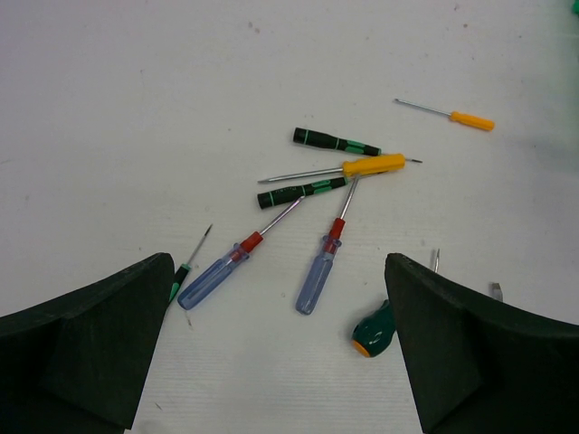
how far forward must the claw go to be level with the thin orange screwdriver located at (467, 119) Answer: Counting only the direction the gripper points, the thin orange screwdriver located at (467, 119) is ahead of the jaw tips by 26.4 centimetres.
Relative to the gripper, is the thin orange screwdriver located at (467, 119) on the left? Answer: no
